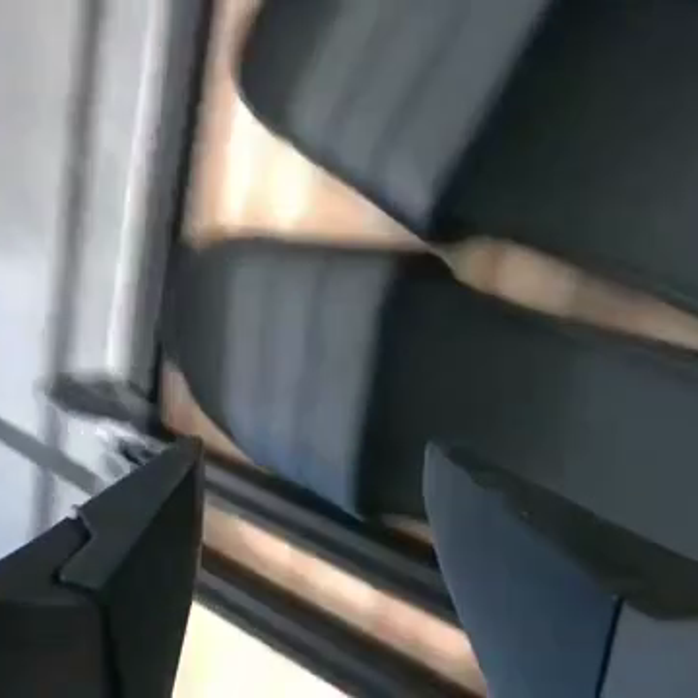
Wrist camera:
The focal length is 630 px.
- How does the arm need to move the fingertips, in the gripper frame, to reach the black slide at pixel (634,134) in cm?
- 11.2 cm right, then 5.4 cm up, then 11.9 cm forward.
